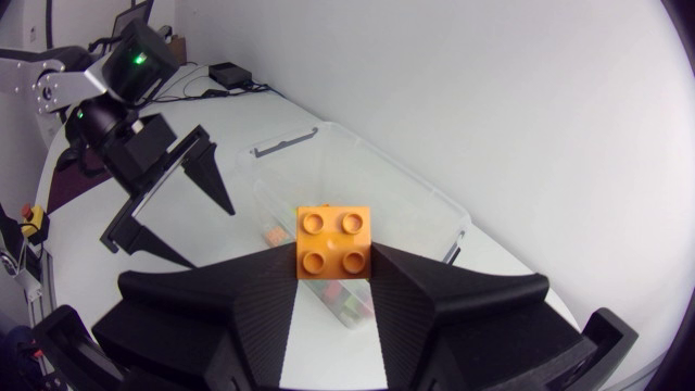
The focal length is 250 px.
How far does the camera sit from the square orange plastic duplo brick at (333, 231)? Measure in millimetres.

That's 98mm.

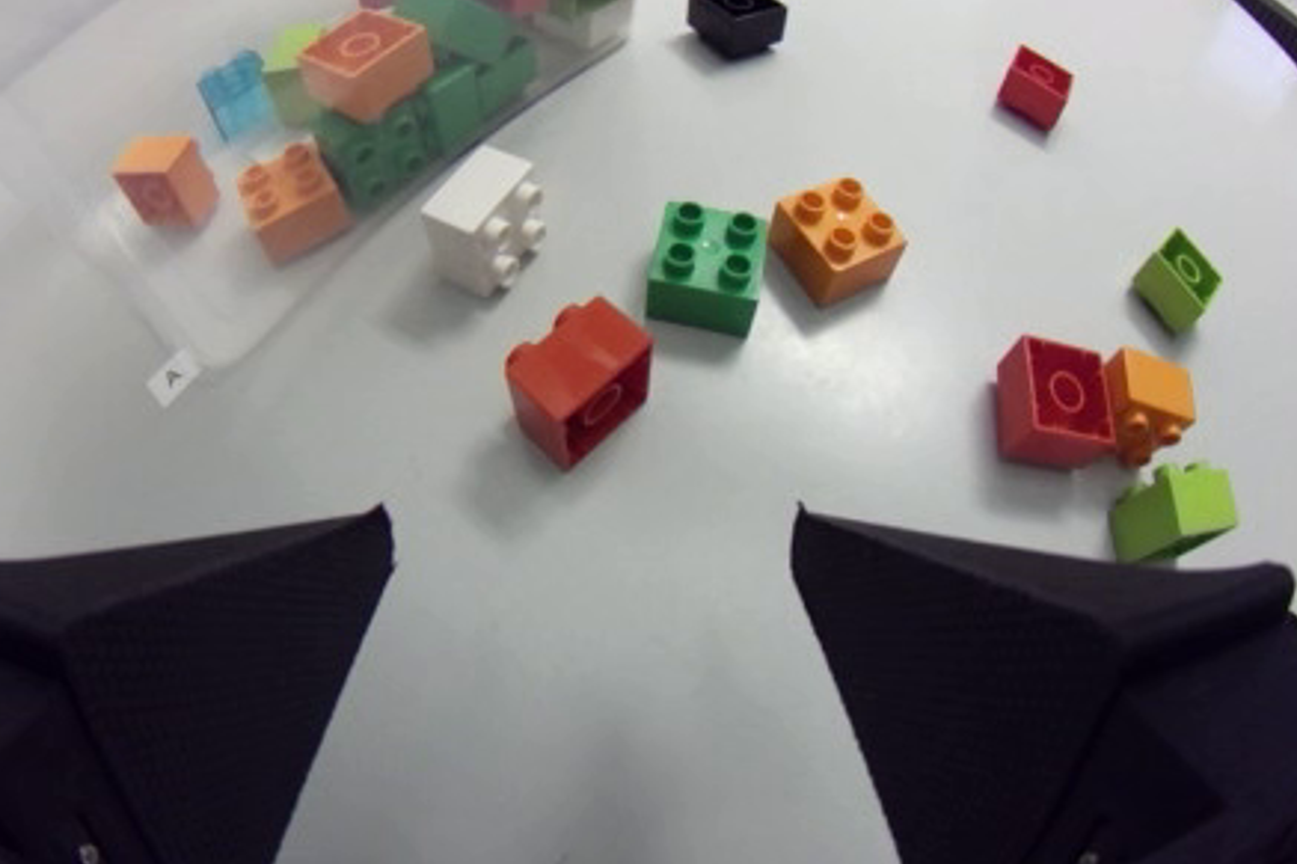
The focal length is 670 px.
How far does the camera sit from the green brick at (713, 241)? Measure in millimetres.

That's 190mm.

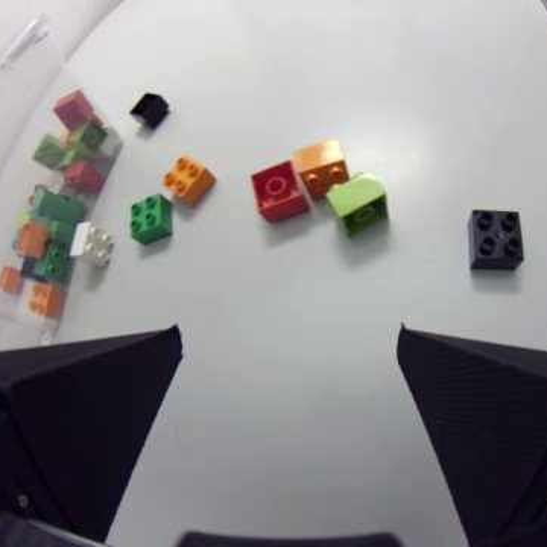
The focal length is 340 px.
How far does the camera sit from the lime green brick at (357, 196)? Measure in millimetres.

That's 197mm.

